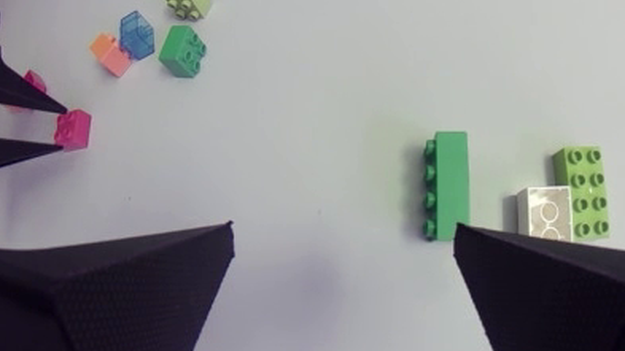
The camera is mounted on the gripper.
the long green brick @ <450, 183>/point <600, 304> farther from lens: long green brick @ <450, 183>
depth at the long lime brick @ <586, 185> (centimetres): 18
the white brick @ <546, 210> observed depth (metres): 0.19
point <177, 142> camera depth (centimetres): 26
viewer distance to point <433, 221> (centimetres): 19
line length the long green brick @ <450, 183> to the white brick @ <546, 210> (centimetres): 7
